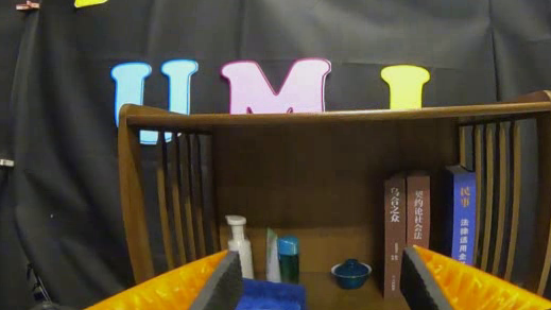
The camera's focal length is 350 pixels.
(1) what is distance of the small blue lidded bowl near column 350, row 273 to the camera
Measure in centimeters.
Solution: Approximately 62.1 cm
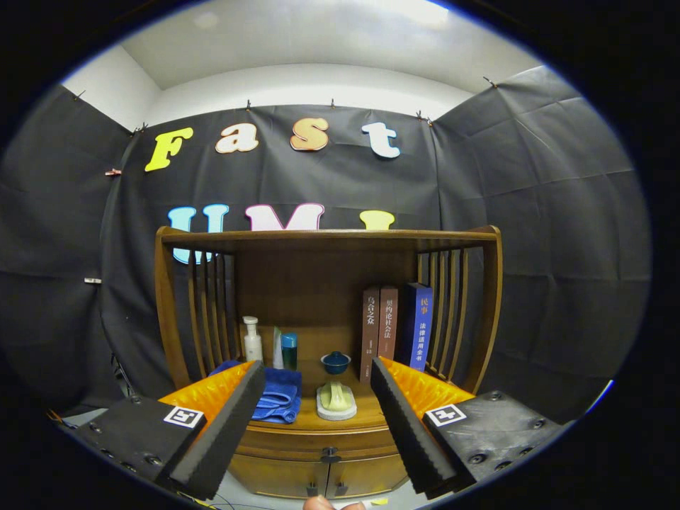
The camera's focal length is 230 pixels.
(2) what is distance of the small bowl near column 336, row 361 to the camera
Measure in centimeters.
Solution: Approximately 52.6 cm
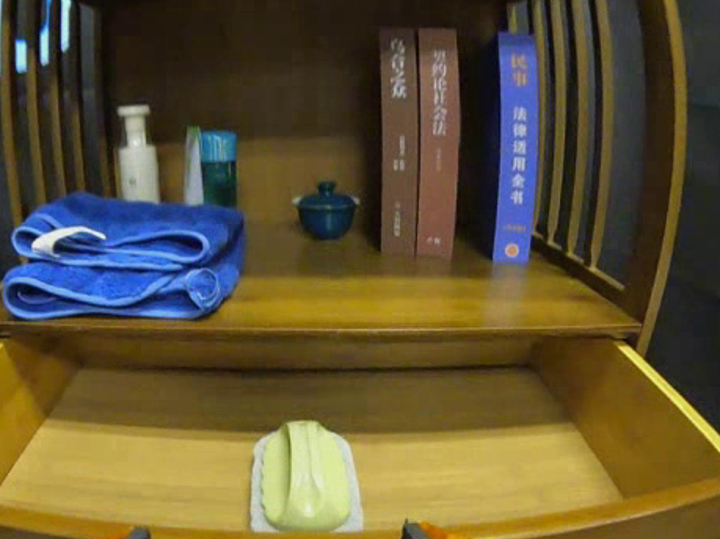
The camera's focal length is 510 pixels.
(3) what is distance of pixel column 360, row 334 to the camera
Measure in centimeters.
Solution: Approximately 35.4 cm
